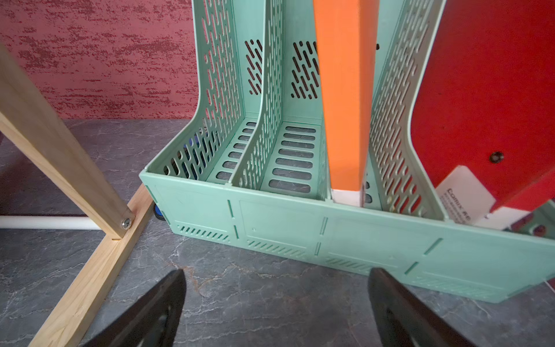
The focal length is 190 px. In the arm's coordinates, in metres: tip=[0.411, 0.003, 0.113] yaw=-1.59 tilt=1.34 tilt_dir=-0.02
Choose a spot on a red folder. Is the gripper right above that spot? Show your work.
Red folder: pixel (487, 90)
Spot straight below the gripper: (278, 339)
Error right in the picture ~ 0.164 m
Error up in the picture ~ 0.111 m
Picture right, in the arm's axes = (cos(yaw), sin(yaw)) = (cos(-1.59), sin(-1.59)) = (-0.019, -1.000)
Picture up, in the arm's axes = (-sin(yaw), cos(yaw)) = (1.000, -0.019)
Move = error right * picture right + error up * picture up = 0.164 * (-0.019, -1.000) + 0.111 * (1.000, -0.019) = (0.108, -0.166) m
Goal = tip + move = (0.411, 0.003) + (0.108, -0.166) = (0.519, -0.163) m
Distance to move = sqrt(0.108**2 + (-0.166)**2) = 0.198 m
Lined up (within 0.02 m)? 0.198 >= 0.02, so no
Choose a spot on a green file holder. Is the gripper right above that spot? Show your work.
Green file holder: pixel (270, 216)
Spot straight below the gripper: (278, 339)
Error right in the picture ~ -0.005 m
Error up in the picture ~ 0.064 m
Picture right, in the arm's axes = (cos(yaw), sin(yaw)) = (cos(-1.59), sin(-1.59)) = (-0.019, -1.000)
Picture up, in the arm's axes = (-sin(yaw), cos(yaw)) = (1.000, -0.019)
Move = error right * picture right + error up * picture up = -0.005 * (-0.019, -1.000) + 0.064 * (1.000, -0.019) = (0.064, 0.004) m
Goal = tip + move = (0.411, 0.003) + (0.064, 0.004) = (0.475, 0.007) m
Distance to move = sqrt(0.064**2 + 0.004**2) = 0.064 m
Lined up (within 0.02 m)? 0.064 >= 0.02, so no
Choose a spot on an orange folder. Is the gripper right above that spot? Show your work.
Orange folder: pixel (345, 104)
Spot straight below the gripper: (278, 339)
Error right in the picture ~ 0.039 m
Error up in the picture ~ 0.061 m
Picture right, in the arm's axes = (cos(yaw), sin(yaw)) = (cos(-1.59), sin(-1.59)) = (-0.019, -1.000)
Picture up, in the arm's axes = (-sin(yaw), cos(yaw)) = (1.000, -0.019)
Move = error right * picture right + error up * picture up = 0.039 * (-0.019, -1.000) + 0.061 * (1.000, -0.019) = (0.060, -0.040) m
Goal = tip + move = (0.411, 0.003) + (0.060, -0.040) = (0.471, -0.037) m
Distance to move = sqrt(0.060**2 + (-0.040)**2) = 0.072 m
Lined up (within 0.02 m)? 0.072 >= 0.02, so no
